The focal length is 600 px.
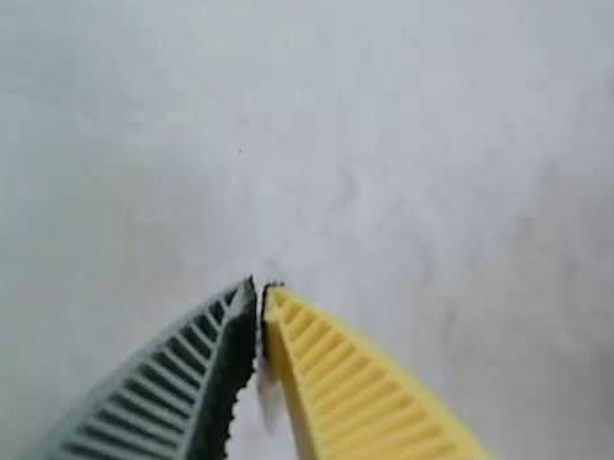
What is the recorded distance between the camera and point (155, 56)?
24.3cm

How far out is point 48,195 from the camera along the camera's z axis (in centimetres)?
23.2

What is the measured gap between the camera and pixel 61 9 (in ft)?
0.828

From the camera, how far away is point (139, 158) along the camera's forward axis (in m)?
0.233

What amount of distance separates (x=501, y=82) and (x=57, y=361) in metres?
0.194

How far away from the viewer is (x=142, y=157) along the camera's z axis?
23.3cm

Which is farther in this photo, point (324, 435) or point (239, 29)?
point (239, 29)

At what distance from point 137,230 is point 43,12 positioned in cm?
11.0

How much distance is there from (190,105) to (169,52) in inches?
1.04

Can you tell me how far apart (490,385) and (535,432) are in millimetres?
19

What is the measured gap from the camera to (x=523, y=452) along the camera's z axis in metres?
0.196

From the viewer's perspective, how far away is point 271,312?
0.124 m

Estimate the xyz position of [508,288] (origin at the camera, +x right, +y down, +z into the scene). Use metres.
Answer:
(0.069, 0.020, 0.209)

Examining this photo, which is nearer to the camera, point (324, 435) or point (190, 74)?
point (324, 435)

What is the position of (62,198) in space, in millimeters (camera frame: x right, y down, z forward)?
(-95, -12, 231)

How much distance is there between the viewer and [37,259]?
0.226m

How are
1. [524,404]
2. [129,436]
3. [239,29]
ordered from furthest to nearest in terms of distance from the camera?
[239,29] → [524,404] → [129,436]

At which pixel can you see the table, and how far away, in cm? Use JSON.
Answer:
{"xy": [267, 37], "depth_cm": 24.1}
